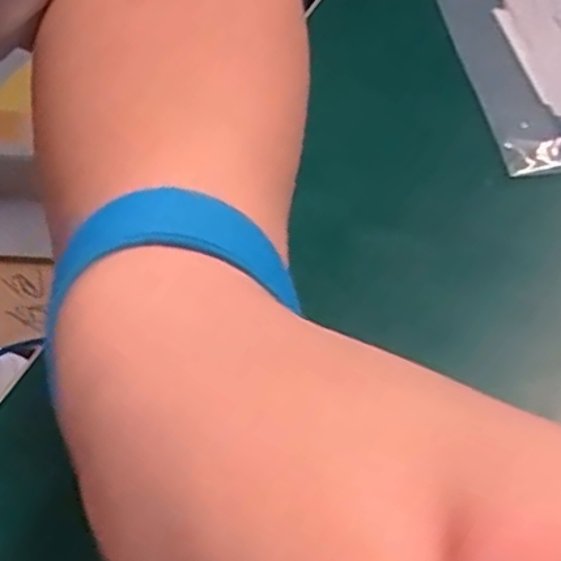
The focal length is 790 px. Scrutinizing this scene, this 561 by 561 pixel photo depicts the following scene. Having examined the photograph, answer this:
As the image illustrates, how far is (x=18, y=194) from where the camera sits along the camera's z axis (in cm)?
74.2

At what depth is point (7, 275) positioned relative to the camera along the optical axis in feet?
2.312

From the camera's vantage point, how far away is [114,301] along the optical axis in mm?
122

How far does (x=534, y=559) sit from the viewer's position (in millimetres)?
83
